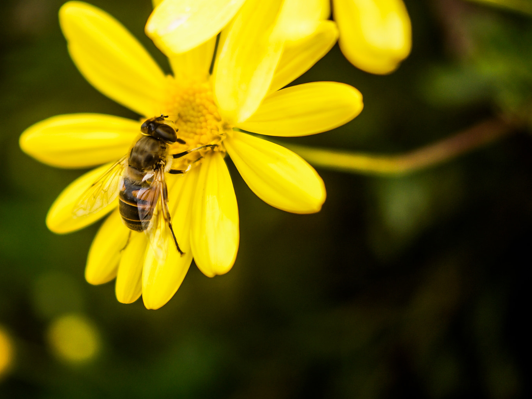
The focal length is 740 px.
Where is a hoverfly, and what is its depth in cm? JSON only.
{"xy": [141, 185], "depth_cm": 8.5}
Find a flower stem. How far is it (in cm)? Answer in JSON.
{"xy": [410, 158], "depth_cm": 9.9}
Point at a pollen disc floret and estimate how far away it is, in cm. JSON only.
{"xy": [194, 116], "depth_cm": 8.4}
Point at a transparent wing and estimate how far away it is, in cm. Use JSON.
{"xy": [156, 215], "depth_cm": 7.8}
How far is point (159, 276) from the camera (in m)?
0.07
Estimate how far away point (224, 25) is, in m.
0.07
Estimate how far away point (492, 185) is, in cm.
11.3
